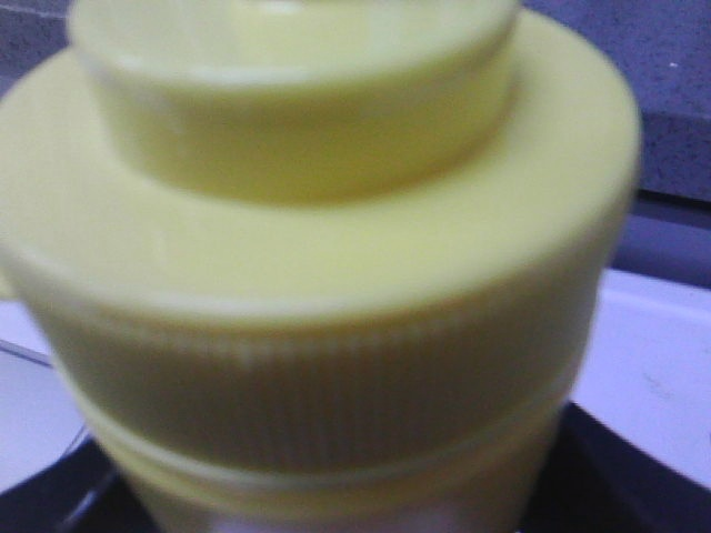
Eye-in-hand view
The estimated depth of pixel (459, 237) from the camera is 7 centimetres.
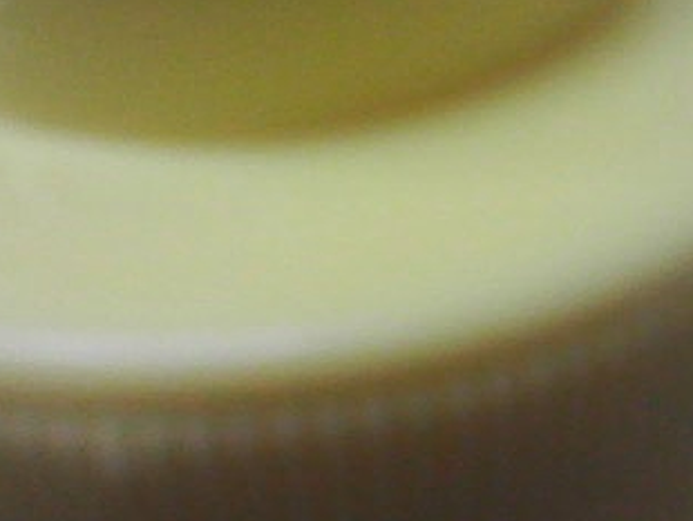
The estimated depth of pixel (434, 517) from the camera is 7 centimetres.
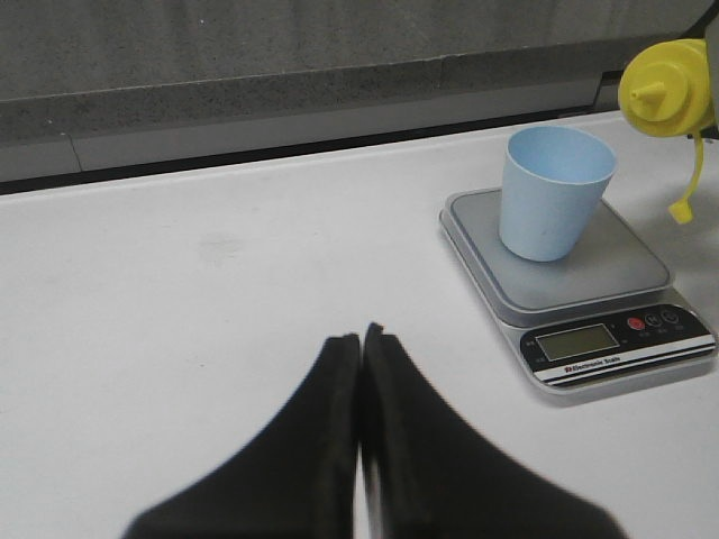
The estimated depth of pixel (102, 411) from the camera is 37 centimetres.
